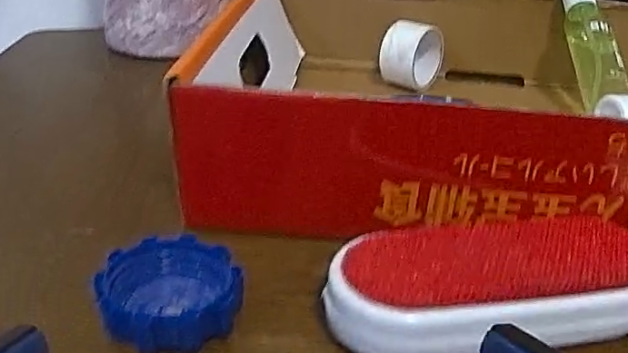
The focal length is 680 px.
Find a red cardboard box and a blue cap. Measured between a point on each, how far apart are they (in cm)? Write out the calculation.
Red cardboard box: pixel (506, 185), depth ≈ 26.7 cm
Blue cap: pixel (167, 294), depth ≈ 24.4 cm
Difference across the image ≈ 14.0 cm
Depth difference = 26.7 - 24.4 = 2.3 cm
Distance = √(difference across the image² + depth difference²) = √(14.0² + 2.3²) = 14.2 cm
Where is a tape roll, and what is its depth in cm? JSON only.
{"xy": [413, 53], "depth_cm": 43.0}
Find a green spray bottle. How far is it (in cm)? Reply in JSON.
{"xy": [593, 49], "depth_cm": 39.0}
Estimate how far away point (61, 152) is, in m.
0.378
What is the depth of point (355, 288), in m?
0.226
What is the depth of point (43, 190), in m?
0.341
